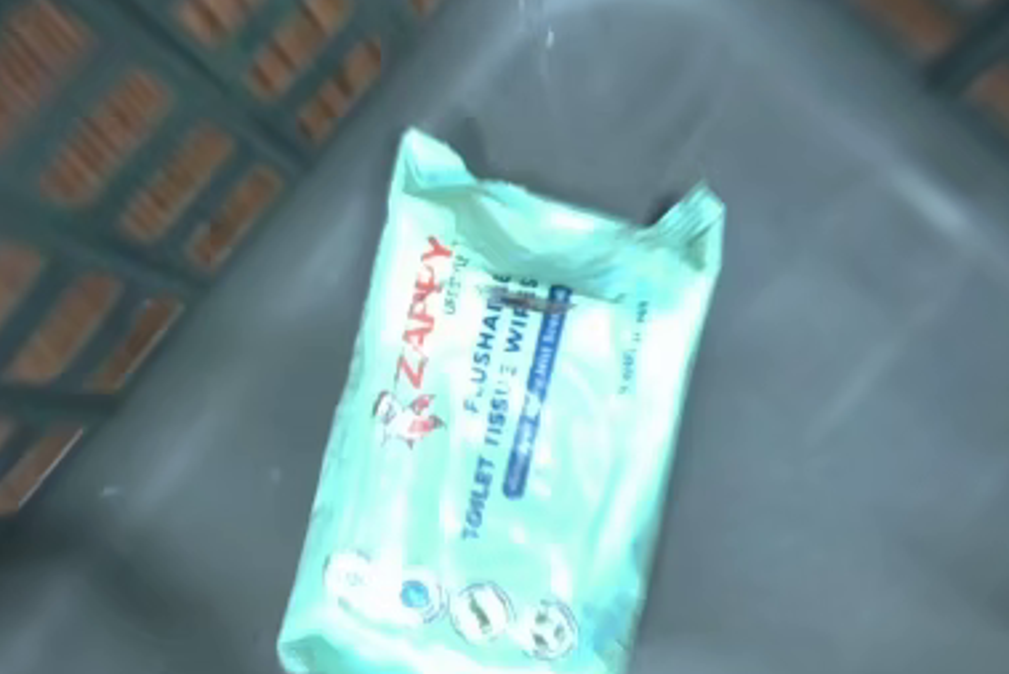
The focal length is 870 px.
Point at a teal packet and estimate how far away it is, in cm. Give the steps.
Location: (501, 448)
Opposite edges: (341, 398), (667, 478)
Size in pixels = sqrt((667 - 341)^2 + (478 - 398)^2) = 336 px
Actual size ≈ 7.8 cm
Depth = focal length * actual size / size in pixels = 870 * 7.8 / 336 = 20.2 cm
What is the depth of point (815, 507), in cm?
20.9
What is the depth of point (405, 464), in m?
0.196
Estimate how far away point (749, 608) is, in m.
0.211
